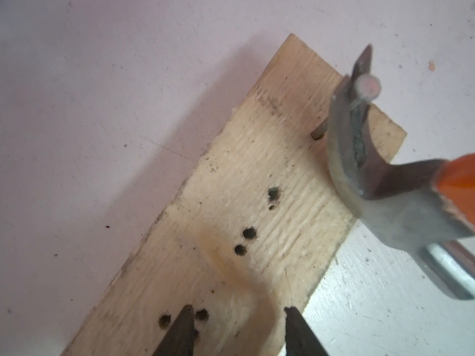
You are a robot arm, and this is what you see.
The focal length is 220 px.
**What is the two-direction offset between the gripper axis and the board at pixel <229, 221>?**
left: 0.4 centimetres; up: 3.2 centimetres

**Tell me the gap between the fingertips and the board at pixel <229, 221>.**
about 3.9 centimetres

